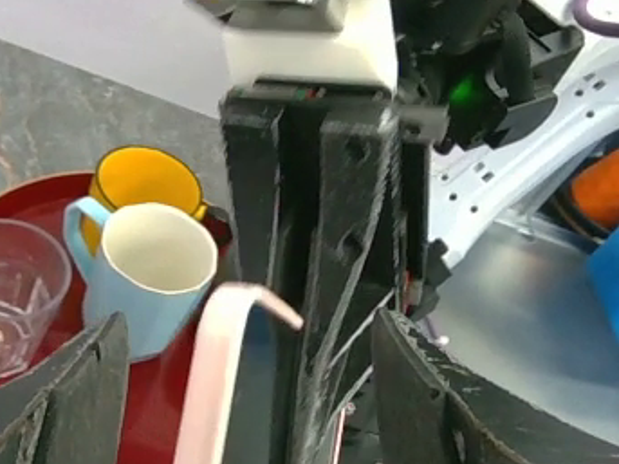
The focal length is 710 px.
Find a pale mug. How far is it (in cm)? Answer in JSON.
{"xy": [148, 275], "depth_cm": 47.8}
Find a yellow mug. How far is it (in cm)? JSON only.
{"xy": [143, 181], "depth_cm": 58.7}
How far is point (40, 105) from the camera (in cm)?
71.9
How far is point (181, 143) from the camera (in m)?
0.76
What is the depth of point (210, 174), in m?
0.75
